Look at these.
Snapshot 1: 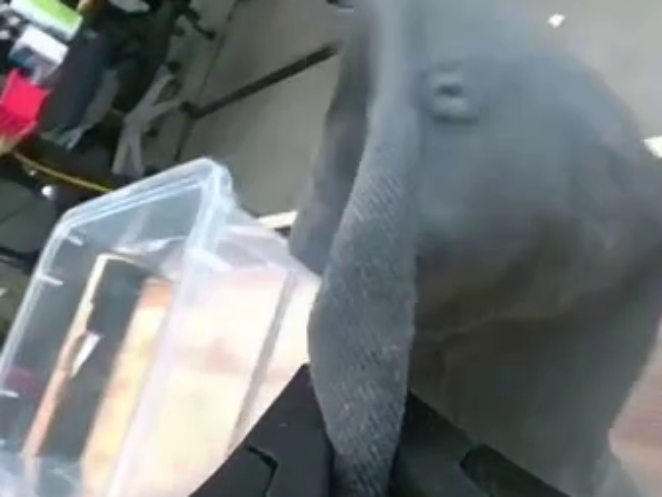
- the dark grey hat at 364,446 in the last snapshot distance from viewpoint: 8 cm.
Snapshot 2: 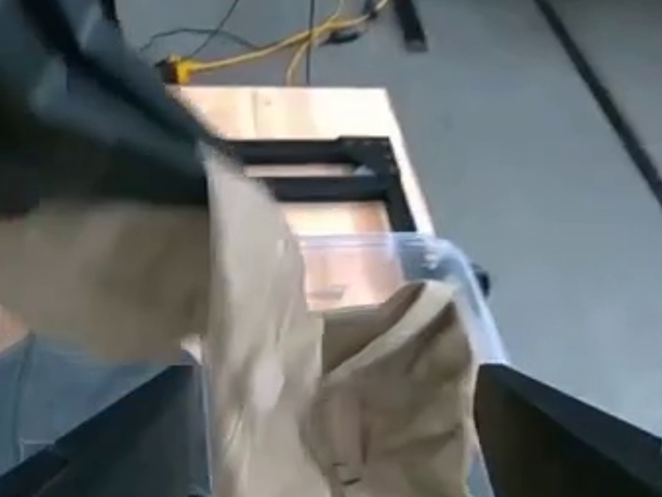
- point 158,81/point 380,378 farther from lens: Point 380,378.
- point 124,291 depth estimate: 19 cm.
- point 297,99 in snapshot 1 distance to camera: 253 cm.
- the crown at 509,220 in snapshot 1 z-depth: 10 cm.
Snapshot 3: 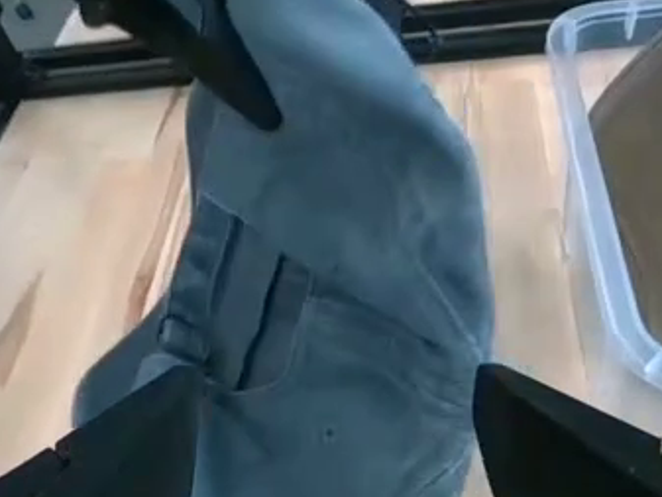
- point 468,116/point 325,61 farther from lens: Point 468,116.
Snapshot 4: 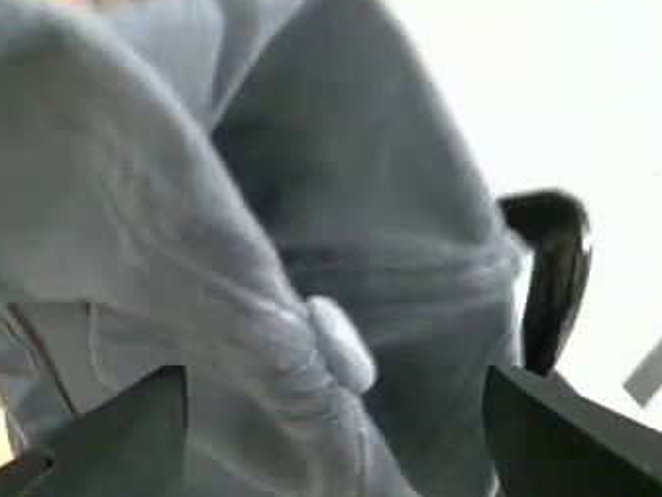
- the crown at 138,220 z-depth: 9 cm.
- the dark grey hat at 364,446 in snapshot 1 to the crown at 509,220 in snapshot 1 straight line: 5 cm.
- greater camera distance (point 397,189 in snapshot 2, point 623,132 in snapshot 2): Point 623,132 in snapshot 2.
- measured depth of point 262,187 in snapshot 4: 17 cm.
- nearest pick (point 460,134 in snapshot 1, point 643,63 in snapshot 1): Point 460,134 in snapshot 1.
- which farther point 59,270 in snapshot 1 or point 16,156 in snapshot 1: Point 16,156 in snapshot 1.
